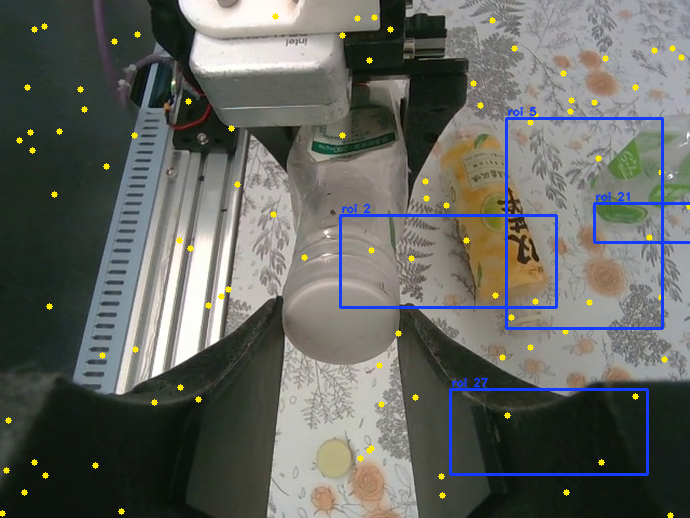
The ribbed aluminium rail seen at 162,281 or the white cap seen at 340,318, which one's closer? The nearer one is the white cap.
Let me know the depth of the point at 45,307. Estimated at 0.408 meters.
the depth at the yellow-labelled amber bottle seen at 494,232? Looks like 0.382 meters.
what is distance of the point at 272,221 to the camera Close to 0.447 meters.
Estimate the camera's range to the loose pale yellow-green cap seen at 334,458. That's 0.363 meters.
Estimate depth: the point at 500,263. About 0.373 meters from the camera.
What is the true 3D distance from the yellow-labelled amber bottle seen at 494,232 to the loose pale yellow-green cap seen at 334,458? 0.243 meters
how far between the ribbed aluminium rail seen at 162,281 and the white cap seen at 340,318 Roughly 0.337 meters in a straight line.
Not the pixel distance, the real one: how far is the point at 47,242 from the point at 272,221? Somewhere around 0.231 meters.
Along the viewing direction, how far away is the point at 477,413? About 0.061 meters.
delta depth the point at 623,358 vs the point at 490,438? Approximately 0.344 meters.
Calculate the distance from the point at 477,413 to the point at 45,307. Around 0.467 meters.
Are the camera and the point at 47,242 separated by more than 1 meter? nope
